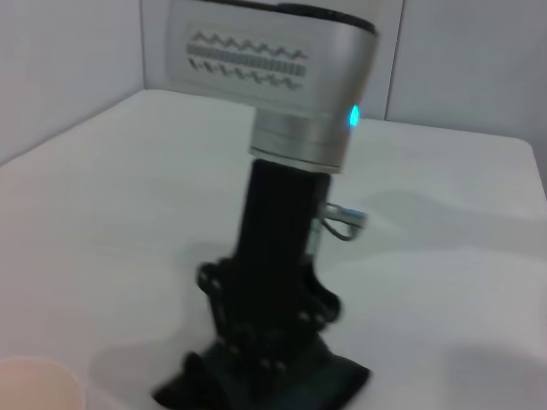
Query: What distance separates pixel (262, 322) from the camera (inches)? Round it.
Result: About 13 inches.
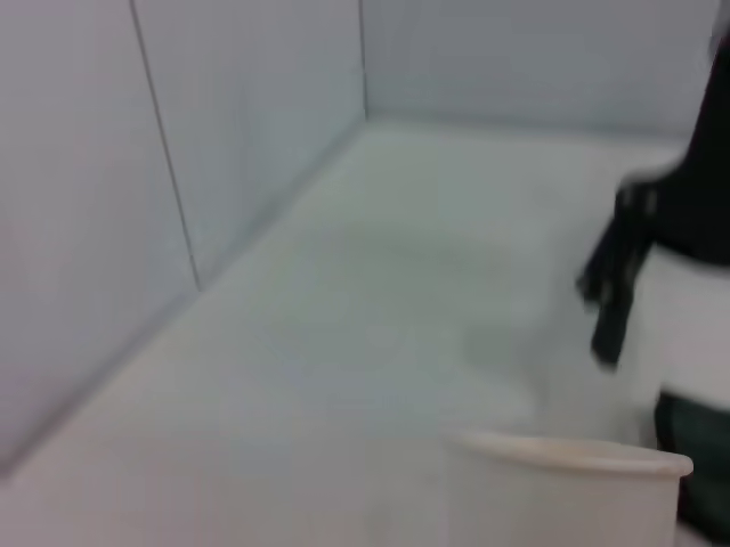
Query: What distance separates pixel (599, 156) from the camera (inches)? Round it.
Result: About 27 inches.
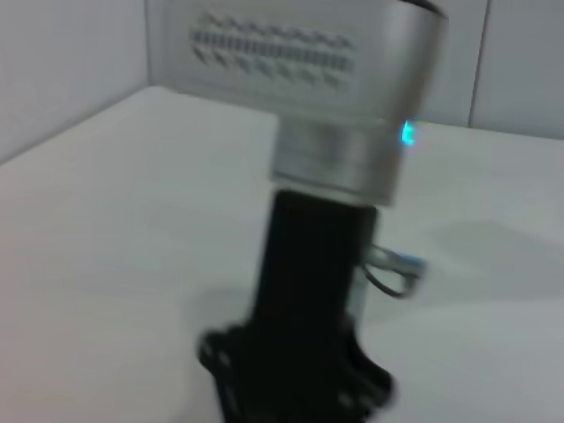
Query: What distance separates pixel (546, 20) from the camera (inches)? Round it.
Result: About 32 inches.
